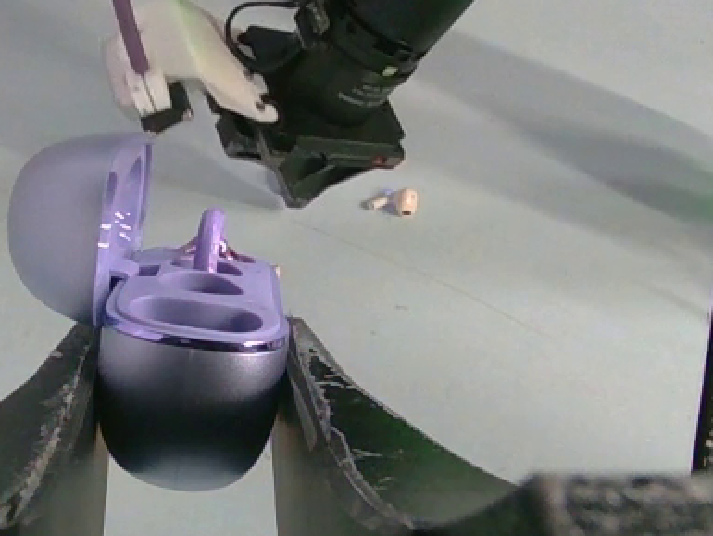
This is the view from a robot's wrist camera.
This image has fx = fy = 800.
Give the depth of the surface at (276, 399) relative to the camera. (in meters) Just the number.
=> 0.113
Depth comparison between the surface at (686, 101) and the surface at (278, 49): which is farther?
=> surface at (686, 101)
Camera-to-surface at (47, 431) range? (in meters) Just the number.
=> 0.080
Which is at a greater distance from the camera, the surface at (678, 171) or the surface at (108, 271)?
=> surface at (678, 171)
what is distance of the surface at (575, 425) to the camera
(in meters) Just the number.
=> 0.489
dist the surface at (278, 49) to the surface at (276, 399)? (in meters) Just the number.
=> 0.315
